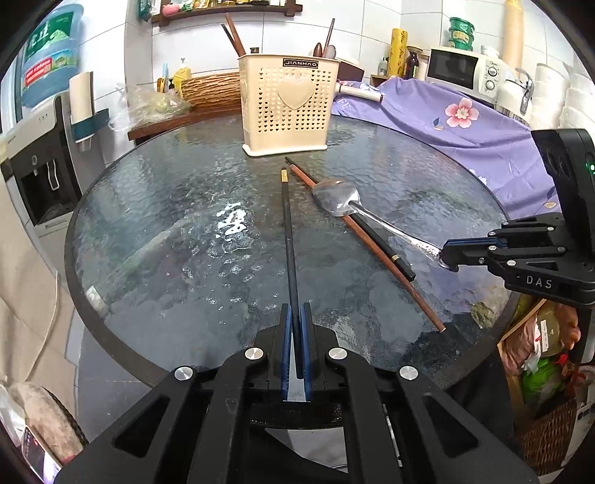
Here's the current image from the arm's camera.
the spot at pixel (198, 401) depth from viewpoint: 6 centimeters
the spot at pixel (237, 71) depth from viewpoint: 90 centimeters
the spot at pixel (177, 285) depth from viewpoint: 15 centimeters
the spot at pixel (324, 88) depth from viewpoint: 27 centimeters
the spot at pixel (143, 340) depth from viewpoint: 11 centimeters
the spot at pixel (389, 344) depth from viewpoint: 12 centimeters
